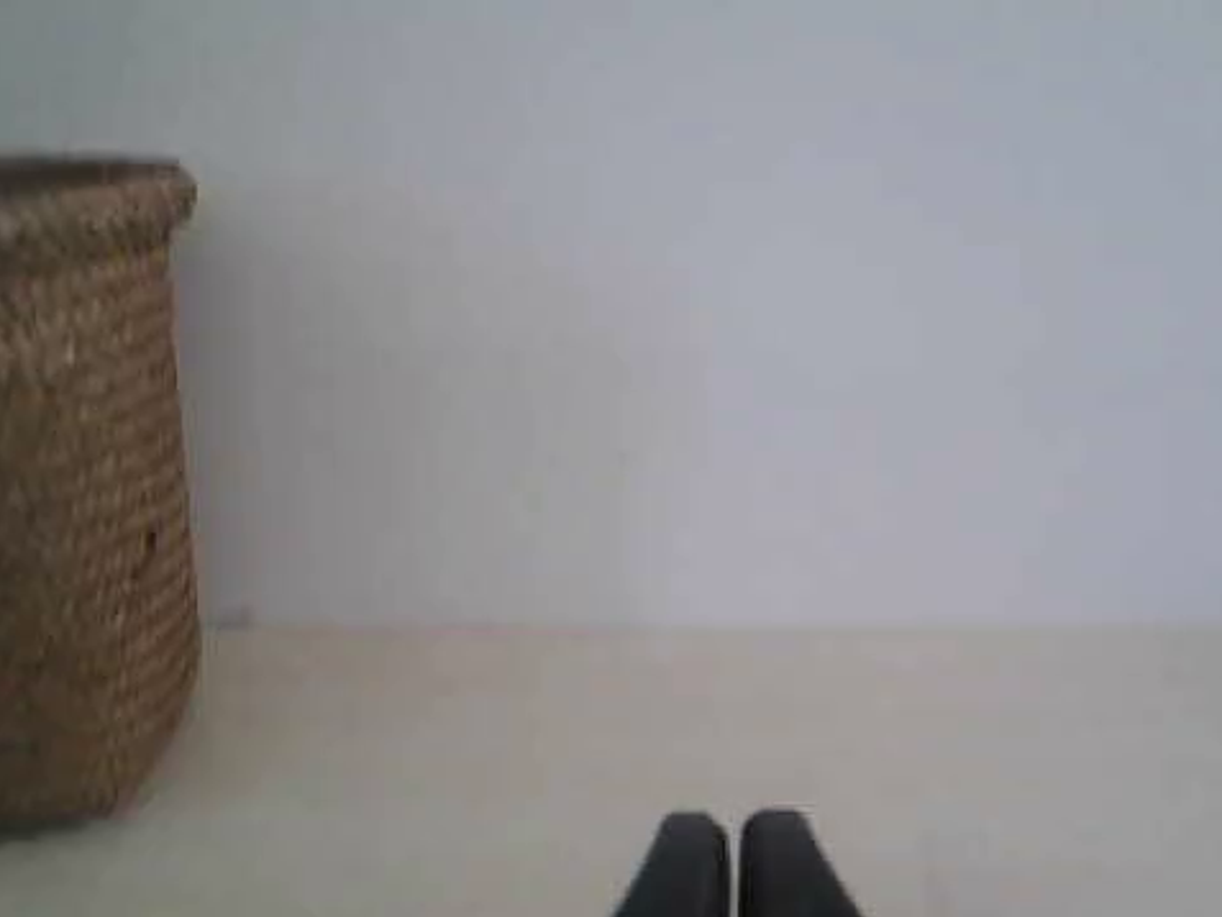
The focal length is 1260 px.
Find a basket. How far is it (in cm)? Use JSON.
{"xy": [49, 490], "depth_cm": 47.5}
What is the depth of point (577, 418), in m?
0.656
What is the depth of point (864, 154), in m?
0.609
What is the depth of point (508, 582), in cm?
69.3
